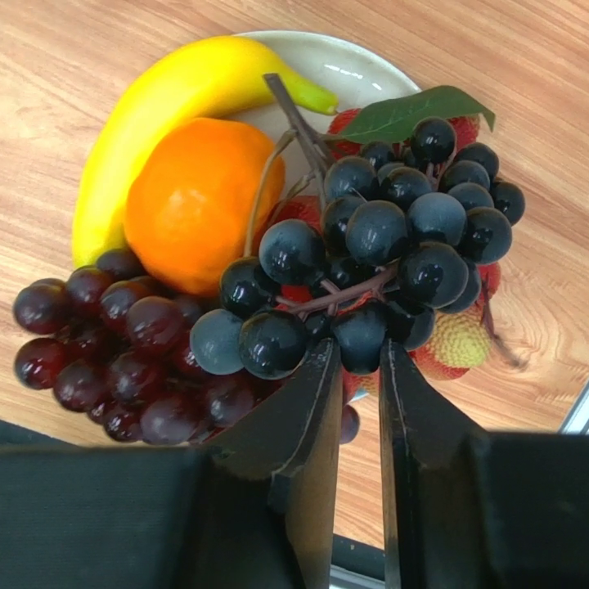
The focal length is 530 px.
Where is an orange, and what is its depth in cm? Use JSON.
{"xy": [198, 196], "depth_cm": 21.0}
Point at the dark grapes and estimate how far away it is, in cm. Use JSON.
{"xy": [394, 233], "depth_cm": 14.4}
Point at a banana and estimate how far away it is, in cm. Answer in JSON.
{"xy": [161, 110], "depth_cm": 23.6}
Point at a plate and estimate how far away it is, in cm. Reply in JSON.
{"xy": [352, 68], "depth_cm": 27.3}
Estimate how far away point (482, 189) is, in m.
0.176
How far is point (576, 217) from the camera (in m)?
0.316
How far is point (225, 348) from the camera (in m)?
0.153
